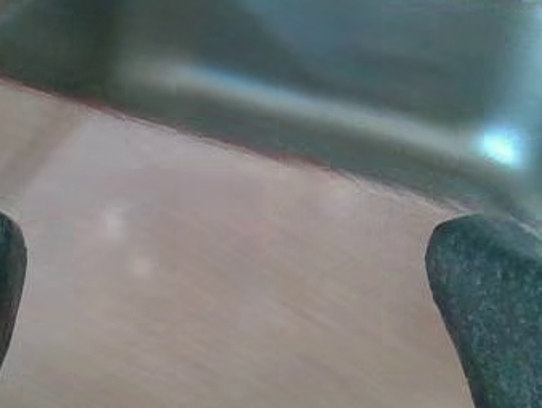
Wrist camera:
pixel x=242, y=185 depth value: 0.233 m
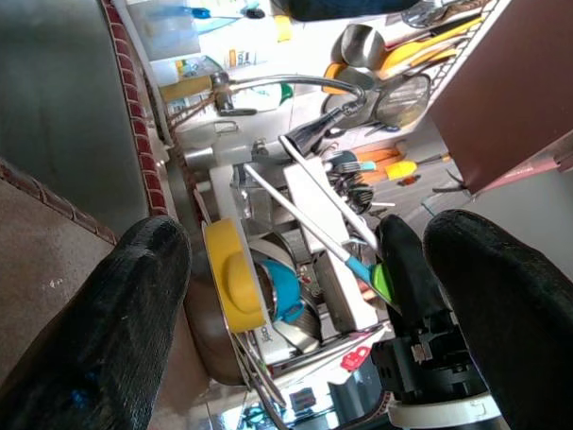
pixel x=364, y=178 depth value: 0.902 m
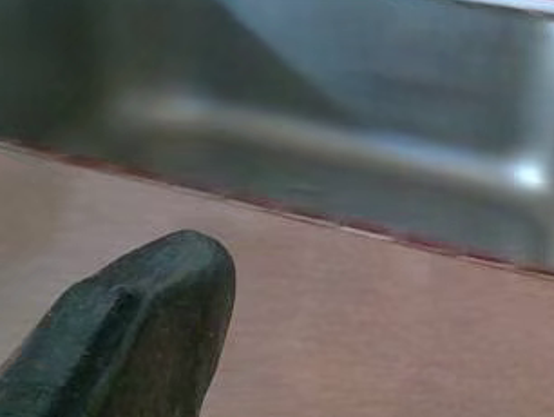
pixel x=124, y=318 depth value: 0.073 m
